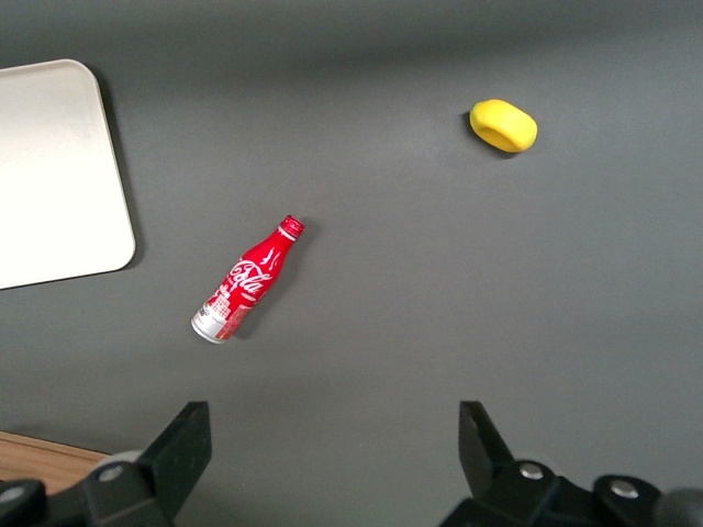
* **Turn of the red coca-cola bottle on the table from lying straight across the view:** 51°
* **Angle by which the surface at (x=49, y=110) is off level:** 1°
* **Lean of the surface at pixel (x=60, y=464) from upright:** 13°
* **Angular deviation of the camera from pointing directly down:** 6°
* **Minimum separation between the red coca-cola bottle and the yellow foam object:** 0.243 metres
